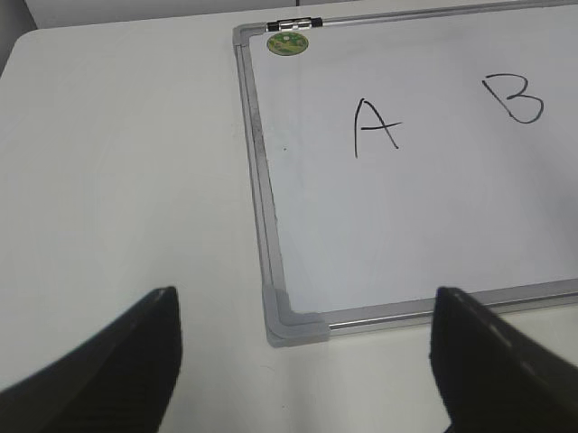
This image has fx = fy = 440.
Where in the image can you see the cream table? (118, 180)
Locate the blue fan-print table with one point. no blue fan-print table in view
